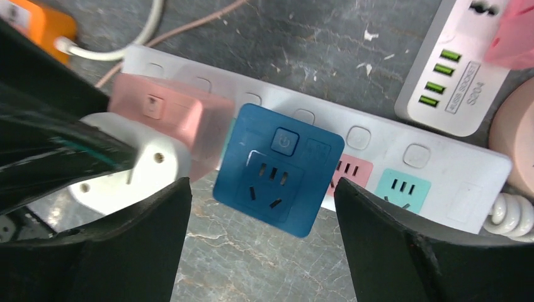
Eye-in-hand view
Where in 3D space is the white power strip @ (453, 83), relative to the camera? Use the camera axes x right, y down, z forward and give the answer in cm.
[12.5, -4.6, 18.0]

Suppose the fingertips of the gripper sit at the origin. Along the camera axes, x right, y down, z forward, where is the white plug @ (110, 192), in cm?
[-8.7, 0.6, 0.5]

